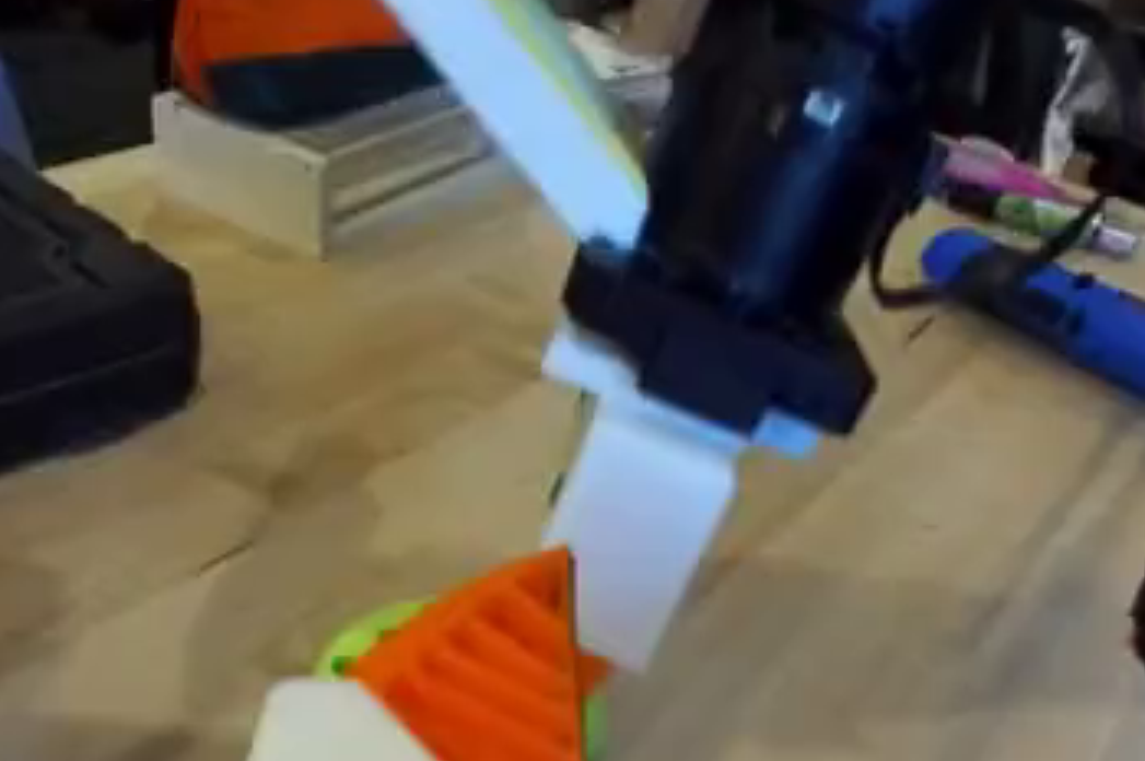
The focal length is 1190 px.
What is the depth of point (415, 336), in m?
0.57
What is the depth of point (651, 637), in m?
0.28
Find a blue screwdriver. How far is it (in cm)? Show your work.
Position in the image: (1143, 346)
Edges: (1106, 375), (1140, 300)
Apparent size = sqrt((1140 - 1106)^2 + (375 - 300)^2) = 82 px
Actual size ≈ 4.1 cm
Distance = focal length * actual size / apparent size = 1190 * 4.1 / 82 = 59.5 cm
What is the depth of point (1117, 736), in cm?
42.1
